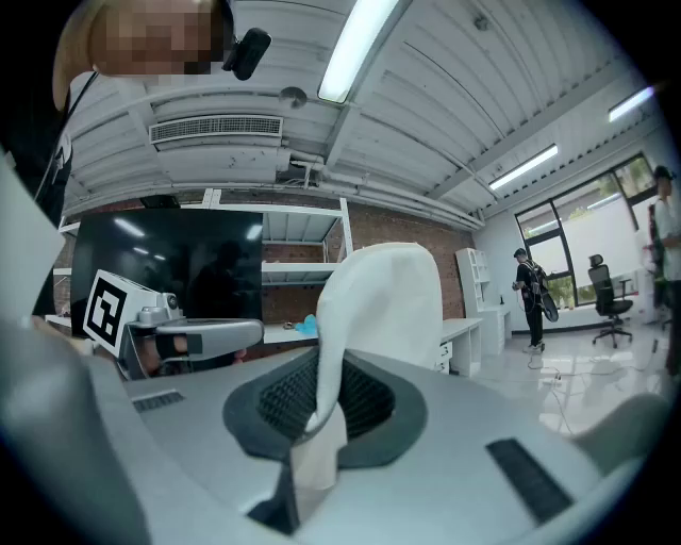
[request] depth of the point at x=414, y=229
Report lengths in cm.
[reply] The camera is 237.9 centimeters from the point at x=414, y=229.
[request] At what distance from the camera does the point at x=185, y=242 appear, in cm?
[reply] I'd estimate 60.9 centimeters.
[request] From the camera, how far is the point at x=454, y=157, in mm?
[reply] 1575 millimeters from the camera.
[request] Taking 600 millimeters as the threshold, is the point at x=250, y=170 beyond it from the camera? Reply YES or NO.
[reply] YES
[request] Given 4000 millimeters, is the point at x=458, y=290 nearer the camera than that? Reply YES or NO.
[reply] YES
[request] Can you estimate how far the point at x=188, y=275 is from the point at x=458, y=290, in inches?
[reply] Just about 138.4 inches.
